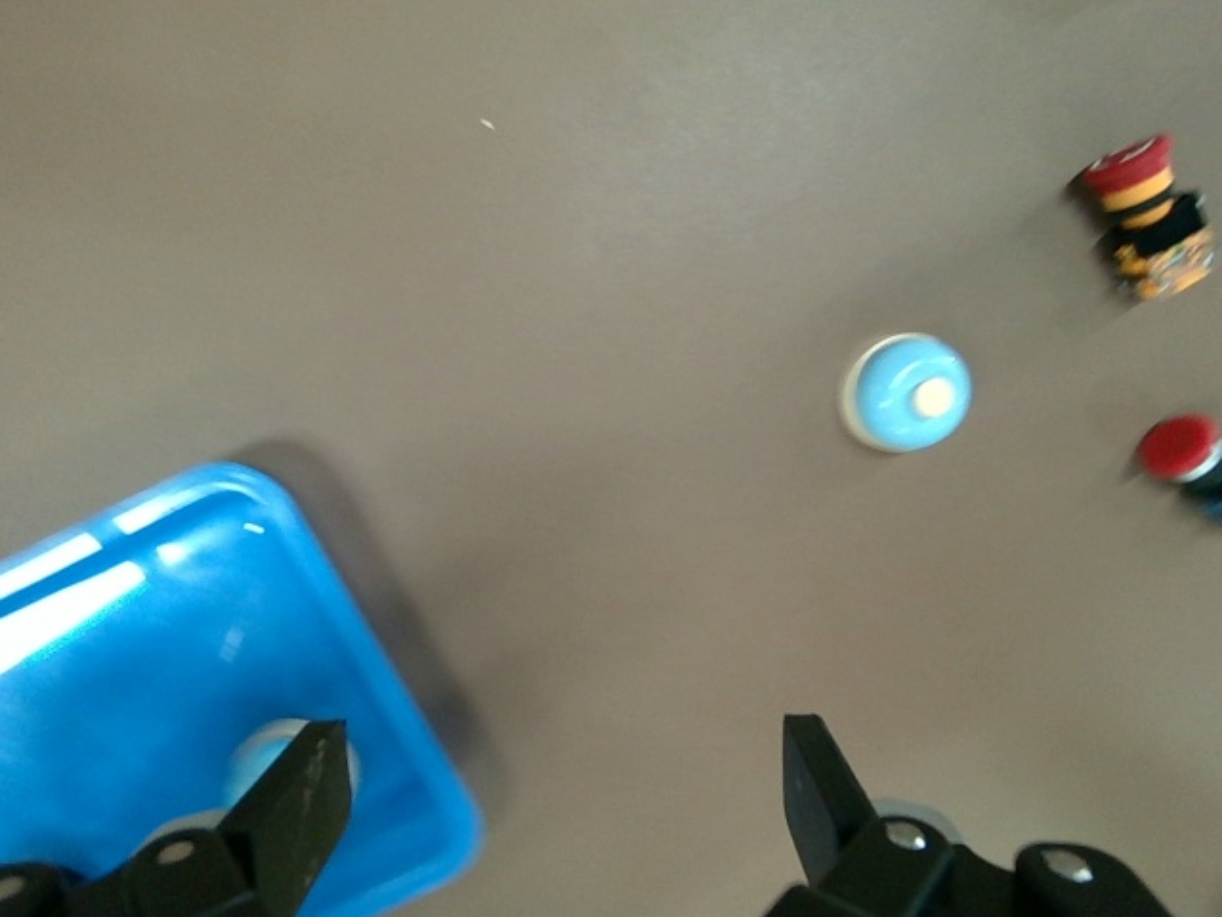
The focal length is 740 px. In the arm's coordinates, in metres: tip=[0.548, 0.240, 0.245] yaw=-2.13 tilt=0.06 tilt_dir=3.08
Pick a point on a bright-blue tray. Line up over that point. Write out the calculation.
Bright-blue tray: pixel (188, 619)
Where the gripper would land: (578, 494)
Error right in the image ≈ -0.215 m
Error up in the image ≈ -0.063 m
Image right, in the arm's axes = (cos(yaw), sin(yaw)) = (cos(-2.13), sin(-2.13)) = (-0.531, -0.848)
Image up, in the arm's axes = (-sin(yaw), cos(yaw)) = (0.848, -0.531)
Move = error right * image right + error up * image up = -0.215 * (-0.531, -0.848) + (-0.063) * (0.848, -0.531) = (0.061, 0.216) m
Goal = tip + move = (0.548, 0.240) + (0.061, 0.216) = (0.609, 0.456) m
Length of the move = sqrt(0.061^2 + 0.216^2) = 0.224 m
Lined up before the move (within 0.02 m)? 0.224 >= 0.02, so no
